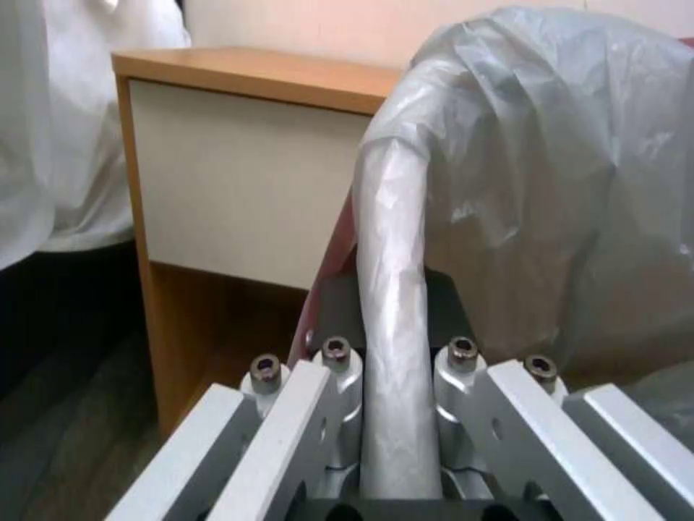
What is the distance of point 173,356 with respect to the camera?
1.579 ft

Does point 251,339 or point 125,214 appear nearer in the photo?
point 125,214

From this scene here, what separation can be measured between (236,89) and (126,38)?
241 millimetres

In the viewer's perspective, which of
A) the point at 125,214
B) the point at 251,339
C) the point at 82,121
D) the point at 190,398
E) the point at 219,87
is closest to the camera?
the point at 219,87

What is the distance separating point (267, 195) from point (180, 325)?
23.5 centimetres

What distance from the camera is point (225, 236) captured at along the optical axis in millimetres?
378

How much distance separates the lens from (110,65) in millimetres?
408

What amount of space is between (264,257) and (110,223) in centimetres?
19.8

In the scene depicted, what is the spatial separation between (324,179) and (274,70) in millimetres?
106

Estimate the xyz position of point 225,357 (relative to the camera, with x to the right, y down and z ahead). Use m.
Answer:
(-0.212, 0.129, 0.620)

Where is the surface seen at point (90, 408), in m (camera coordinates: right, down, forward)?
(-0.430, 0.188, 0.586)

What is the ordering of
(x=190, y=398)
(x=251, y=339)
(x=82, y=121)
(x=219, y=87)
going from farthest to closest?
(x=251, y=339) → (x=190, y=398) → (x=82, y=121) → (x=219, y=87)

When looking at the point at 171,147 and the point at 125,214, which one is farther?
the point at 125,214

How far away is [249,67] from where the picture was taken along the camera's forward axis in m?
0.359

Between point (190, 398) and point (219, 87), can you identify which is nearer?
point (219, 87)

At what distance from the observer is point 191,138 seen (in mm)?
342

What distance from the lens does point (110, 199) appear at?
16.32 inches

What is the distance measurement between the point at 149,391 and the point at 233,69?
498 millimetres

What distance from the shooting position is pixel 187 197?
1.202 feet

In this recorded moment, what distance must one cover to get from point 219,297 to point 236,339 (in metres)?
0.076

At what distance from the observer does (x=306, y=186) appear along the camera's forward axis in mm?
347

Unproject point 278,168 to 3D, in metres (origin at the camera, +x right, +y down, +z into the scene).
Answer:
(-0.066, -0.066, 0.343)

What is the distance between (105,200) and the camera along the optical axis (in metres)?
0.410
